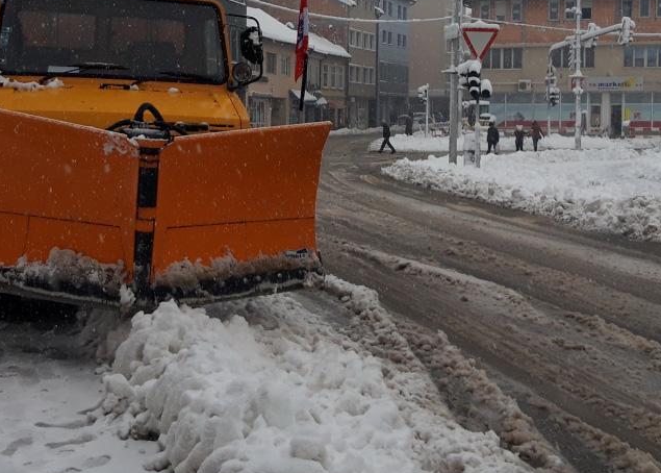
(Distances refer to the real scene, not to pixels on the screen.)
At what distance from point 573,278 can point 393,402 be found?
4.46m

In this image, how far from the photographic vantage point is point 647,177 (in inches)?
806

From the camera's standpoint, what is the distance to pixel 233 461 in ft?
11.8

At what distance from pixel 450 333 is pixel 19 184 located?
9.78 feet

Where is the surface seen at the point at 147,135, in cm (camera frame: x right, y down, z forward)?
(-111, -61, 581)

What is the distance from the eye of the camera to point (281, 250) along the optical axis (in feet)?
20.3

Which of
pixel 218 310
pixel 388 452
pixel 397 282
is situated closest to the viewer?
pixel 388 452

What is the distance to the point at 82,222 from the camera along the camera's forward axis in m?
5.59

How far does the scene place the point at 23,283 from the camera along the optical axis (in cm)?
565

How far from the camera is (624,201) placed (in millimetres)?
13430

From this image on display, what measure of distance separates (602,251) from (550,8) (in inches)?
2521

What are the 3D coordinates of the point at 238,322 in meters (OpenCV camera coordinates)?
(-0.56, 0.52, 5.99)

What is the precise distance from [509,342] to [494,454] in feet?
7.01

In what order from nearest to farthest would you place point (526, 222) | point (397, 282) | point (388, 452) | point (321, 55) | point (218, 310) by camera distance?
point (388, 452) < point (218, 310) < point (397, 282) < point (526, 222) < point (321, 55)

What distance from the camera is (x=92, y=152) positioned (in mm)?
5459

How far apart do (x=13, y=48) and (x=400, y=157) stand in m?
29.9

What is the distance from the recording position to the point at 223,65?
7.61 metres

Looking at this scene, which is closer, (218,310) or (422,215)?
(218,310)

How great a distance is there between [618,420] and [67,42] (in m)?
4.82

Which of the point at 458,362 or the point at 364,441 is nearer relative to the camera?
the point at 364,441

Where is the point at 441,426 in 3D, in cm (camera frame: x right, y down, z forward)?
(53, 89, 464)

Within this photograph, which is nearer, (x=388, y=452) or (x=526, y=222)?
(x=388, y=452)

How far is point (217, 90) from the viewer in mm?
7443
